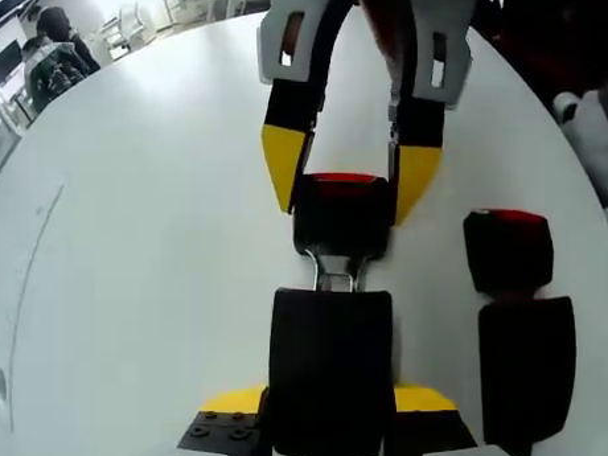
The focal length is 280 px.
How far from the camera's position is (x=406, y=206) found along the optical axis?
137 millimetres

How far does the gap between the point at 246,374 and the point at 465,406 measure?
0.376 feet

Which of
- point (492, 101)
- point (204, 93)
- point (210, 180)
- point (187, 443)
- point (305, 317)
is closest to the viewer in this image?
point (187, 443)

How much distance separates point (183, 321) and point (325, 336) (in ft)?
0.297

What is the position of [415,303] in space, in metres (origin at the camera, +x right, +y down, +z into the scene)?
(0.058, 0.039, 0.135)

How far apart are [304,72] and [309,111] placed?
1.9cm

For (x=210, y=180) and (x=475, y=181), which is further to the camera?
(x=210, y=180)

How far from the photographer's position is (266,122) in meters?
0.126

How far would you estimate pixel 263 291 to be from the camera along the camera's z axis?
14.9 cm

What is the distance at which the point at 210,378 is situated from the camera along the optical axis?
0.418 ft

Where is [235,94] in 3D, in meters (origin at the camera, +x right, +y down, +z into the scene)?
(-0.069, -0.134, 0.253)

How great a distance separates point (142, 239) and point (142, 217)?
0.069ft

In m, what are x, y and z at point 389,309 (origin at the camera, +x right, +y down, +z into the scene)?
(0.034, 0.033, 0.105)

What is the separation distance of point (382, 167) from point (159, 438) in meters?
0.222

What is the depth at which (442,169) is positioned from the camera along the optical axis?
0.177 m

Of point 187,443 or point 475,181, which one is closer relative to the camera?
point 187,443

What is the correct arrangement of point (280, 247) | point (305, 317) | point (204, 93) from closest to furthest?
point (305, 317) → point (280, 247) → point (204, 93)

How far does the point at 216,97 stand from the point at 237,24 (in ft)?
0.913

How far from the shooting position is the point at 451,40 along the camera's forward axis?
0.092 m

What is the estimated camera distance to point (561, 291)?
0.121m

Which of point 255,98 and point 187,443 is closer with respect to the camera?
point 187,443

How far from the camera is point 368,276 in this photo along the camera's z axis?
146mm

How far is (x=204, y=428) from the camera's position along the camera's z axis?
0.064 metres
